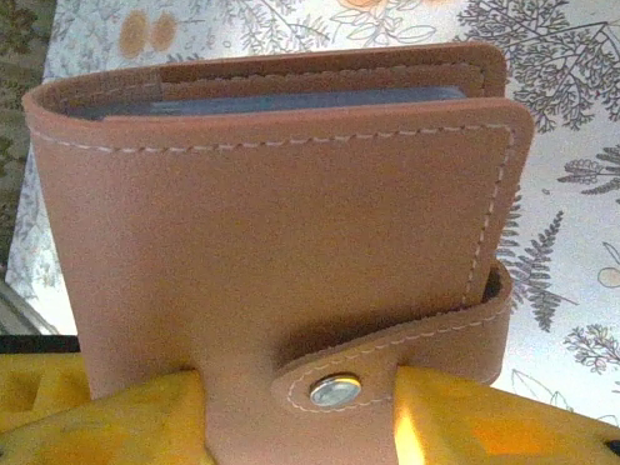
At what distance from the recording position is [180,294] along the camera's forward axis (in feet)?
0.252

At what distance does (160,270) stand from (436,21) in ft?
0.687

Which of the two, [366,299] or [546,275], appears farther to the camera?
[546,275]

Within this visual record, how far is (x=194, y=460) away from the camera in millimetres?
86

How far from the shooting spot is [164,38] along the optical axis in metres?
0.356

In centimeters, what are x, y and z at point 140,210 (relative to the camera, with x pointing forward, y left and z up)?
(6.7, 2.4, 0.3)

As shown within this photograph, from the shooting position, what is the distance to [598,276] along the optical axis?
195 mm

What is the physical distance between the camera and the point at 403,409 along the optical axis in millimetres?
86

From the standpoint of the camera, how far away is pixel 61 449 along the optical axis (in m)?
0.068

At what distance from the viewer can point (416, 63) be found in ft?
0.288

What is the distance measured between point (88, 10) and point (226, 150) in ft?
1.465

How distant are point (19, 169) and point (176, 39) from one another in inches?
12.71

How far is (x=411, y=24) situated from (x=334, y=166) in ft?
0.660

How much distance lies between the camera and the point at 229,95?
85mm

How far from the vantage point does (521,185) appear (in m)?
0.211

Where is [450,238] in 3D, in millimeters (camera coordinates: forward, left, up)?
(80, -23, -1)

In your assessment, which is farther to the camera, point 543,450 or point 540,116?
point 540,116

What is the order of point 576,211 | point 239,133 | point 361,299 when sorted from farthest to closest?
point 576,211 → point 361,299 → point 239,133

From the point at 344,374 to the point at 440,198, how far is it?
36 millimetres

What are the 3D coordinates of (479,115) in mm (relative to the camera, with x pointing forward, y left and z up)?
(68, -24, 16)

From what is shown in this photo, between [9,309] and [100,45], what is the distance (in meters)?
0.290

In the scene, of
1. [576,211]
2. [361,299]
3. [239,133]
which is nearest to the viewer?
[239,133]
